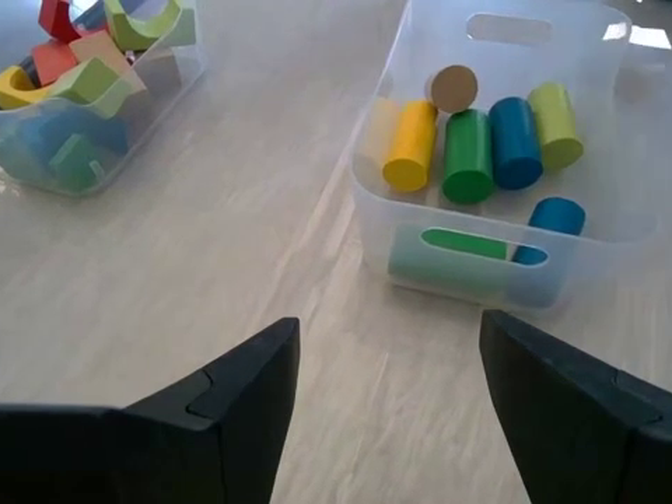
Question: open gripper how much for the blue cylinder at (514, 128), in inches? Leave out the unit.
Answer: 1.1

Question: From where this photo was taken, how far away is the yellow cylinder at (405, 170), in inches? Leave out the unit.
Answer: 11.4

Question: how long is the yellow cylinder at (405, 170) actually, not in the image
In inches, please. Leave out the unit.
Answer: 2.5

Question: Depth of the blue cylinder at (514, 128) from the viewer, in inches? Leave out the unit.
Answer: 11.5

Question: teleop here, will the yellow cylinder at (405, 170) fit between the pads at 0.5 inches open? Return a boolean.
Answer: False

